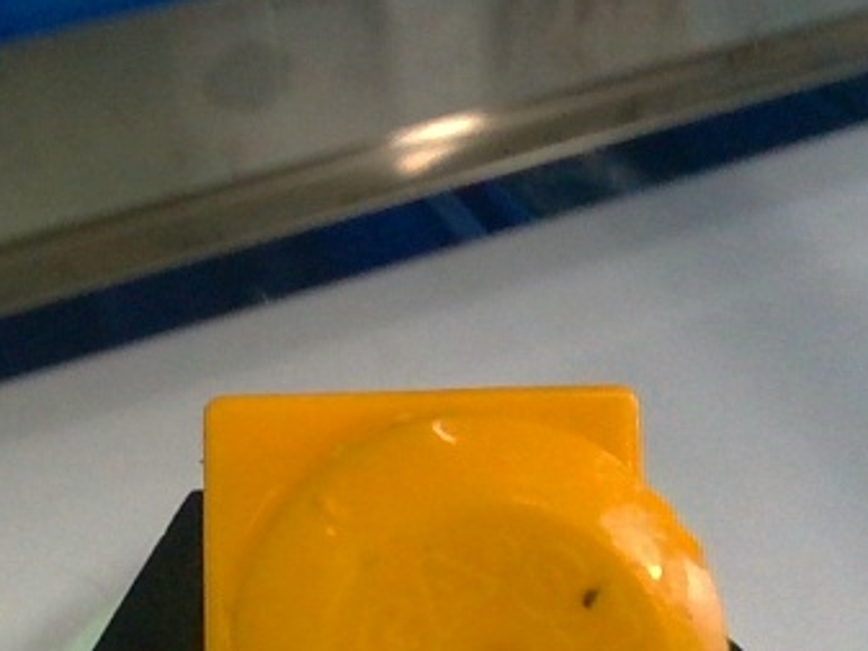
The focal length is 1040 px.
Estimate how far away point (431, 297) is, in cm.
46.4
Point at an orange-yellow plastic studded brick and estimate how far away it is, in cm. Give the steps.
Location: (467, 649)
Opposite edges: (207, 641), (725, 641)
Size in pixels = 725 − 207 = 518 px
Actual size ≈ 3.3 cm
Distance = focal length × actual size ÷ size in pixels = 1040 × 3.3 ÷ 518 = 6.6 cm
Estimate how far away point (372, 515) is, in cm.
6.4
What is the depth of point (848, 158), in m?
0.499
